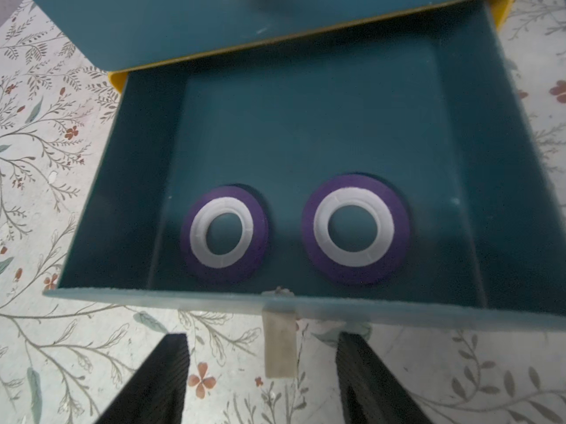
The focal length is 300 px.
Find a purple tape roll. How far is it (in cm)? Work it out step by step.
Pixel: (363, 267)
Edge pixels: (355, 174), (355, 284)
Apparent size = 284 - 174 = 110 px
Actual size ≈ 5.6 cm
Depth = focal length · actual size / apparent size = 300 · 5.6 / 110 = 15.3 cm
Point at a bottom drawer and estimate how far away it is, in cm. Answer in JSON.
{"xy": [480, 274], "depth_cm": 13.8}
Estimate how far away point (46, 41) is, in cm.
36.3
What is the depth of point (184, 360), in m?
0.09
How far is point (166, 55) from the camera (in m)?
0.14
